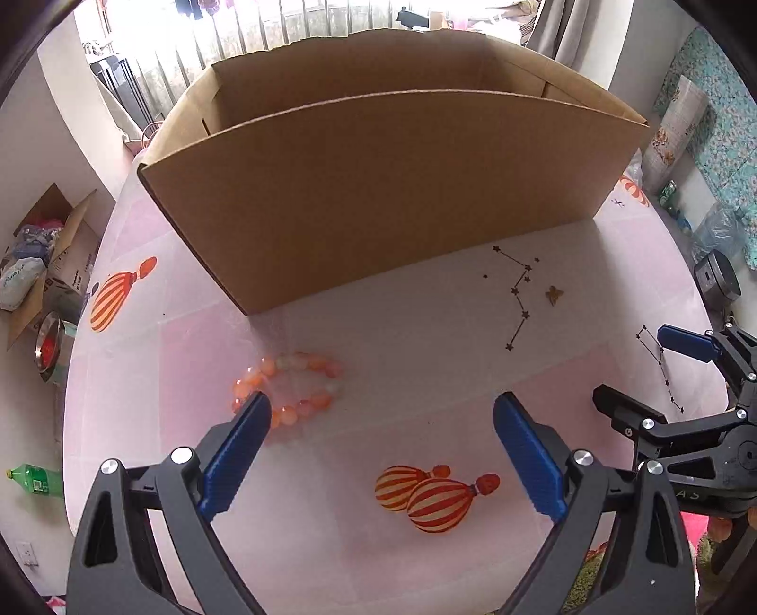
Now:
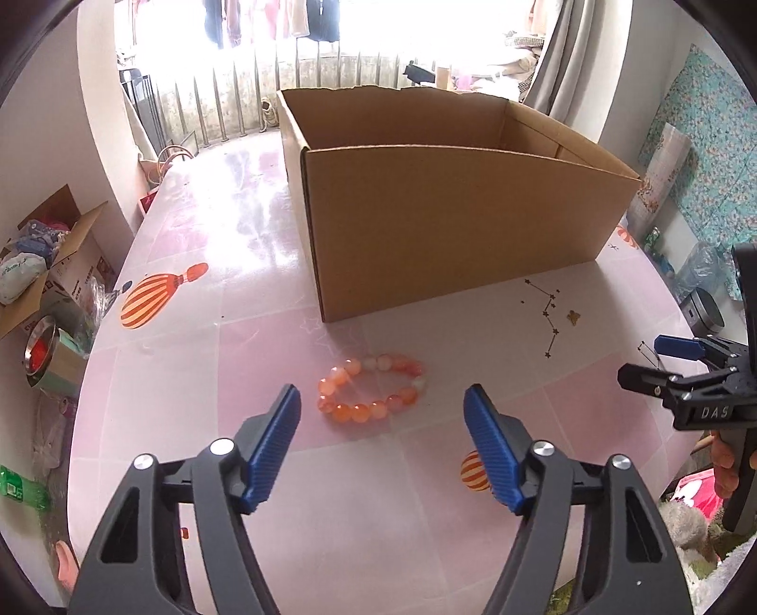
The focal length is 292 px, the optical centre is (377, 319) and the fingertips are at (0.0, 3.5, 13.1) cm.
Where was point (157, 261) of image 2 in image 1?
[118, 259]
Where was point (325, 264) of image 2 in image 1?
[219, 261]
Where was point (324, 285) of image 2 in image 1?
[226, 282]
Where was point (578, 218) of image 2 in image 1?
[566, 170]
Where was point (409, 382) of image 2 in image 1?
[324, 384]
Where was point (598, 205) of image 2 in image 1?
[593, 153]
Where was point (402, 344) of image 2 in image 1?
[323, 338]
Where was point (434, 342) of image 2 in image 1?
[360, 334]
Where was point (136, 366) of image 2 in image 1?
[102, 369]
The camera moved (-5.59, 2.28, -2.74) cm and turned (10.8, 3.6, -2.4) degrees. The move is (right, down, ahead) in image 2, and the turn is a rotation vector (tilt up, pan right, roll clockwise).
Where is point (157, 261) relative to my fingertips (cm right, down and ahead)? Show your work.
Same point in image 1: (118, 259)
Lens distortion: too large to triangulate
Estimated depth ≈ 21.9 cm
Right of the camera ≈ -21.4 cm
Down from the camera ≈ -5.6 cm
From the fingertips = (right, down, depth) − fingertips = (-21.4, -5.6, 21.9) − (0.0, 3.5, 13.1) = (-21.4, -9.1, 8.8) cm
Is that point where the fingertips would close? no
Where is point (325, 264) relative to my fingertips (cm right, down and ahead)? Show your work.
Same point in image 1: (219, 261)
Lens distortion: too large to triangulate
Estimated depth ≈ 14.3 cm
Right of the camera = (x − centre x) × depth / focal length = (325 − 377) × 14.3 / 292 = -2.5 cm
Down from the camera = (y − centre y) × depth / focal length = (264 − 319) × 14.3 / 292 = -2.7 cm
From the fingertips = (right, down, depth) − fingertips = (-2.5, -2.7, 14.3) − (0.0, 3.5, 13.1) = (-2.5, -6.2, 1.2) cm
Is that point where the fingertips would close? no
